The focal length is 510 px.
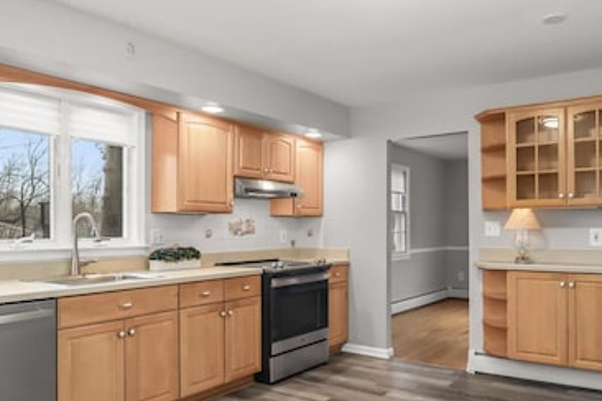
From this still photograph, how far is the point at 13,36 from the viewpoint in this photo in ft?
9.28

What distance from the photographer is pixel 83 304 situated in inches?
117

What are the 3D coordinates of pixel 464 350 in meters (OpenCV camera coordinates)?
(1.65, 1.51, 4.93)

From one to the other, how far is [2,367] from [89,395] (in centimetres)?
51

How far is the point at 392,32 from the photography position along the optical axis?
3.28m

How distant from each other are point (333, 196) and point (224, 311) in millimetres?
1976

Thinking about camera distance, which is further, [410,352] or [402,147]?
[402,147]

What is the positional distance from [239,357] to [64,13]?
98.4 inches

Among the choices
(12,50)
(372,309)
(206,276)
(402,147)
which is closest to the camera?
(12,50)

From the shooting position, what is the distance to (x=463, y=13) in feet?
9.72

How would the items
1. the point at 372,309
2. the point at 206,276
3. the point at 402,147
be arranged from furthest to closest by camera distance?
the point at 402,147 > the point at 372,309 > the point at 206,276

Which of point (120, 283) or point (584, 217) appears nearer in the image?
point (120, 283)

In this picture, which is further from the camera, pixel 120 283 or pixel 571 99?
pixel 571 99

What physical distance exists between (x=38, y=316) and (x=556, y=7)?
3267 mm

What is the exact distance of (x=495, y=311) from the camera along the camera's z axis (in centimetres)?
417

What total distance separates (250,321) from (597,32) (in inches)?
125

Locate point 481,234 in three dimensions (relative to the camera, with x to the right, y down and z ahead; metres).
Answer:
(1.60, 0.30, 4.37)

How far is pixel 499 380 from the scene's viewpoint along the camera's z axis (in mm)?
3966

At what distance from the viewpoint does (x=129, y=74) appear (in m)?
3.32

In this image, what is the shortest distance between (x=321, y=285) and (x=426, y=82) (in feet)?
6.59

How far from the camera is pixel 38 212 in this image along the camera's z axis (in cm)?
356

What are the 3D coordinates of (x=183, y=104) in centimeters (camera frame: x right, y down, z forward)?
(-84, -70, 394)

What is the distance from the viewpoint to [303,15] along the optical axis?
309 cm
